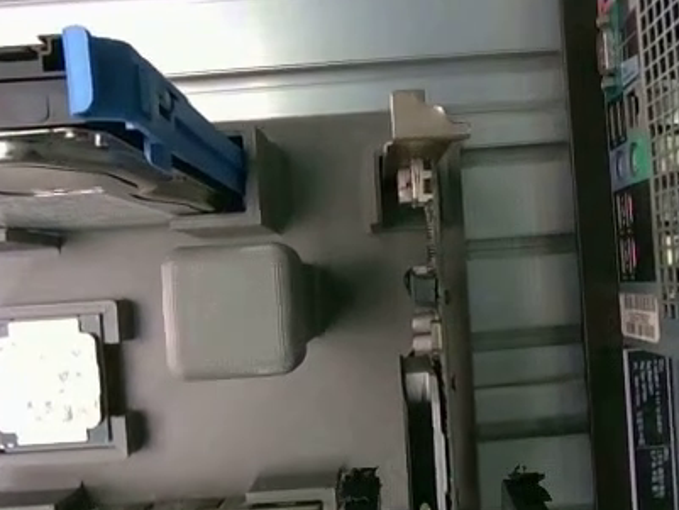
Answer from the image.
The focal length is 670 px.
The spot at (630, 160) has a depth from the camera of 24.4 centimetres.
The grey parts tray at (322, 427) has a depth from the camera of 28.0 centimetres.
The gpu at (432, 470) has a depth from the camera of 20.4 centimetres.
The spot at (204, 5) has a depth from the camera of 30.0 centimetres.
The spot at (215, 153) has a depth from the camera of 21.6 centimetres.
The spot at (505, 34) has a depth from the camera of 28.6 centimetres.
